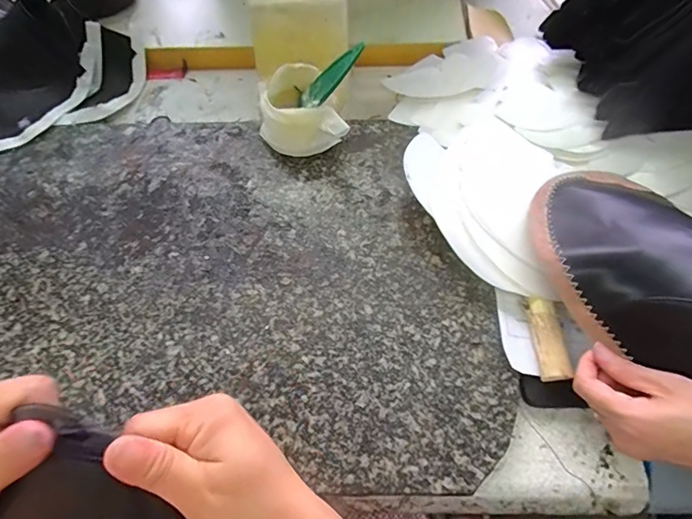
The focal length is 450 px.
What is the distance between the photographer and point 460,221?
0.419 m

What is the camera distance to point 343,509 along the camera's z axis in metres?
0.473

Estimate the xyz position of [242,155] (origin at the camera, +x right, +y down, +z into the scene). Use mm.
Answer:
(-114, -116, 497)

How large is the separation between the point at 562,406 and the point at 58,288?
464 millimetres

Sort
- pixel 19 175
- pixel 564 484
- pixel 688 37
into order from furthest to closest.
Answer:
pixel 19 175 > pixel 688 37 > pixel 564 484

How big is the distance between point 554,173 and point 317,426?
326mm

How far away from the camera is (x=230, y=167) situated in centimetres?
49.0

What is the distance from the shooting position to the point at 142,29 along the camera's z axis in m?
0.607

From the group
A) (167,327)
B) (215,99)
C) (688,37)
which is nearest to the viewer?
(167,327)

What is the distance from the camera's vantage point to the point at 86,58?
1.833 feet

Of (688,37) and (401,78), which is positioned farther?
(401,78)

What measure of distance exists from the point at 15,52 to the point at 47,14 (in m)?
0.062

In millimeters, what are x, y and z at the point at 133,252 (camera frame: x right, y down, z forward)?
(-208, -6, 441)

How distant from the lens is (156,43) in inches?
23.70

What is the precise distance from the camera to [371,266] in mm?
424

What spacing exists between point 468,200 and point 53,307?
39.8 cm

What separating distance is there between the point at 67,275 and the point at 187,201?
132 mm

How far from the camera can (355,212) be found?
1.495ft

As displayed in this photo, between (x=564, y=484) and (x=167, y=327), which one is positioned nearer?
(x=564, y=484)

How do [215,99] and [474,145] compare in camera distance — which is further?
[215,99]

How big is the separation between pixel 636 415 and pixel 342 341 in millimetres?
219

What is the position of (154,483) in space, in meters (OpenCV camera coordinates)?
(-0.084, 0.099, 0.198)

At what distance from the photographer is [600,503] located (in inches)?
13.69
